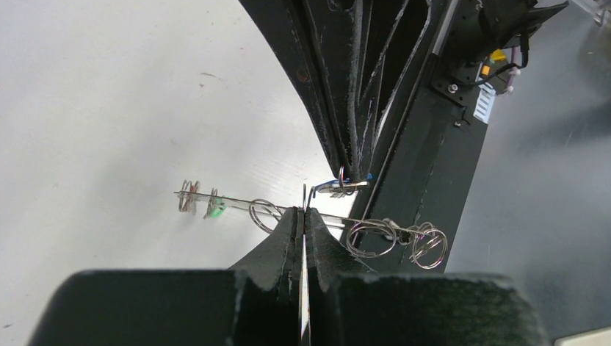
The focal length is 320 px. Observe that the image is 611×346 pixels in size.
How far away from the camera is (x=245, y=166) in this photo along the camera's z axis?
0.380m

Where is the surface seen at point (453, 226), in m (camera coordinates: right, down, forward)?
(0.207, 0.075, 0.441)

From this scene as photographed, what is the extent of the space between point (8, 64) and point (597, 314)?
0.846 metres

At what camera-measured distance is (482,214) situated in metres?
0.460

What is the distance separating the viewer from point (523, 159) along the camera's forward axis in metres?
0.501

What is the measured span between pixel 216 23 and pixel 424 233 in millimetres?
382

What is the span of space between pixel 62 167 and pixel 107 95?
90 mm

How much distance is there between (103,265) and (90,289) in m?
0.353

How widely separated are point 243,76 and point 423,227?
0.307 m

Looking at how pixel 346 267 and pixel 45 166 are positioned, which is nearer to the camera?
pixel 346 267

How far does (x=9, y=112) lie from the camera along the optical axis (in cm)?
32.7

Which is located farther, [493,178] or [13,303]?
[493,178]

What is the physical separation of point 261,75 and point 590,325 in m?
0.608

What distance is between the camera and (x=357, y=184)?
147 millimetres

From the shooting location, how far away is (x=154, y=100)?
36.7 centimetres

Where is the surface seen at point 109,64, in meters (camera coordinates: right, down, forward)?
(-0.222, -0.123, 0.361)

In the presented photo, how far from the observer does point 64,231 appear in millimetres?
319

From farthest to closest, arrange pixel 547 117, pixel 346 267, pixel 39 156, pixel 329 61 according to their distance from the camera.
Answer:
pixel 547 117
pixel 39 156
pixel 329 61
pixel 346 267

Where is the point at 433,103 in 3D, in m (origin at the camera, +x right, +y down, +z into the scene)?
(0.191, -0.103, 0.472)

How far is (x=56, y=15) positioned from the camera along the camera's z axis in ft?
1.170

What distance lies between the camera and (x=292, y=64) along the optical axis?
113 millimetres

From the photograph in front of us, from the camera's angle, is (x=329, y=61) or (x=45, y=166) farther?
(x=45, y=166)

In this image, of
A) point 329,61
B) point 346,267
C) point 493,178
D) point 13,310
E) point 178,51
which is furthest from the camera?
point 493,178
